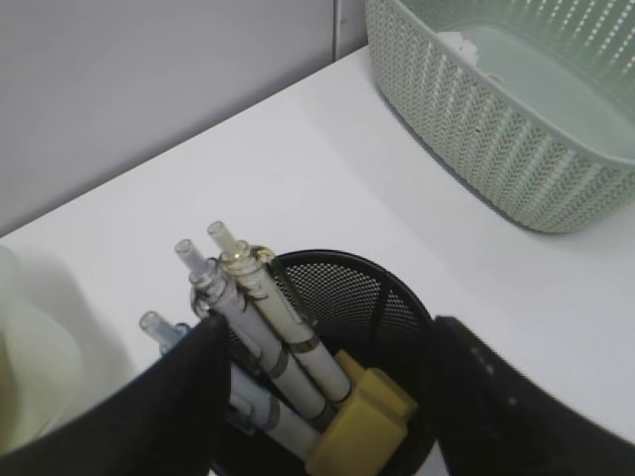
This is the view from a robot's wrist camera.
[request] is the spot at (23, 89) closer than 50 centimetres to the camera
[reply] yes
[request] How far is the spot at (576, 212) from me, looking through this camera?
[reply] around 24.7 centimetres
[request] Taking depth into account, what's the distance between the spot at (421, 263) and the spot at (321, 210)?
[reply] around 6.7 centimetres
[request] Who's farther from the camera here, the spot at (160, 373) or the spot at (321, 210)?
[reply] the spot at (321, 210)
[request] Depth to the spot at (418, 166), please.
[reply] around 31.7 centimetres
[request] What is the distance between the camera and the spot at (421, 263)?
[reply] around 27.9 centimetres
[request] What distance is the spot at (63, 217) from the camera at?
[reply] around 29.4 centimetres
